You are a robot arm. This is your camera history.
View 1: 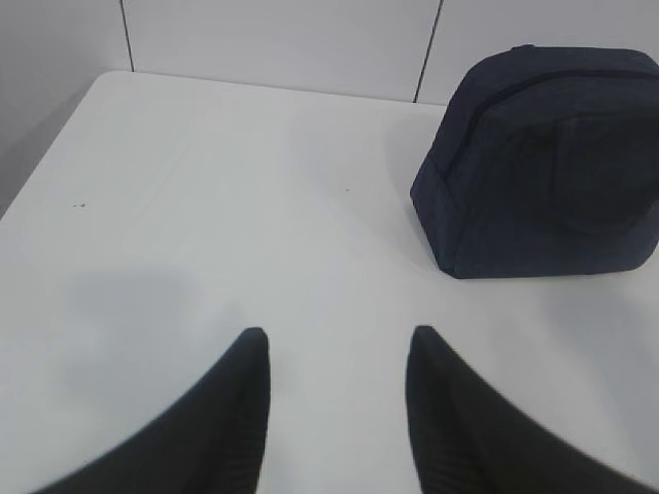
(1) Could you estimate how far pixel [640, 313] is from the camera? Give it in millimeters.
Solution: 421 millimeters
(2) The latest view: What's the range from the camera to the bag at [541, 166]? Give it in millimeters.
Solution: 366 millimeters
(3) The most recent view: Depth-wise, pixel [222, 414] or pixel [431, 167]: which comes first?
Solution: pixel [222, 414]
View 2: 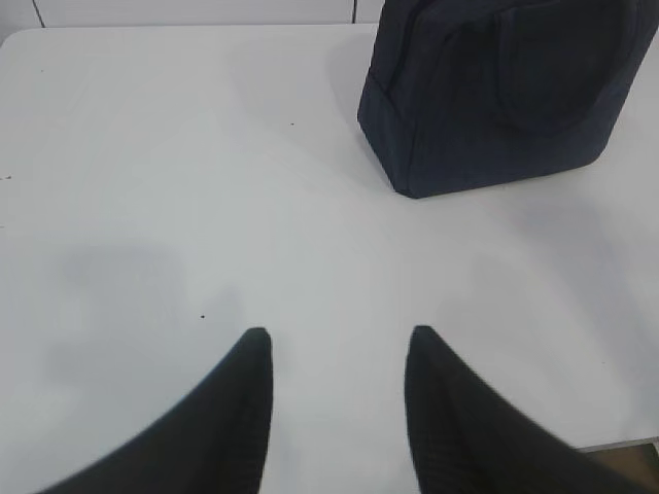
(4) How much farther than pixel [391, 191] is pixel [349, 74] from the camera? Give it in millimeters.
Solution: 139 millimeters
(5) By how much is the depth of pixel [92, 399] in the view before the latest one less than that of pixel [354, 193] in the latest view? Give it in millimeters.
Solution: 100 millimeters
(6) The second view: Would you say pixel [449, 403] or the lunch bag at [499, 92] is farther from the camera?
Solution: the lunch bag at [499, 92]
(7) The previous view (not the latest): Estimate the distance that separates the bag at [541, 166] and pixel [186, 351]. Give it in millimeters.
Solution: 280 millimeters
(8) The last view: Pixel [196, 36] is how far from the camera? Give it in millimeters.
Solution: 588 millimeters
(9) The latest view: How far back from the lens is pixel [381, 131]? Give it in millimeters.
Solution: 416 millimeters
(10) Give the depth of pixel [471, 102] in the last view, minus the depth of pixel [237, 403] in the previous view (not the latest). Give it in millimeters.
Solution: 274 millimeters
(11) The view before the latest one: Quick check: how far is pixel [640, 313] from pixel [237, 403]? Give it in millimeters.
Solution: 432 millimeters
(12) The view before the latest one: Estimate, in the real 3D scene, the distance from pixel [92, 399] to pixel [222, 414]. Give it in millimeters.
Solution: 272 millimeters
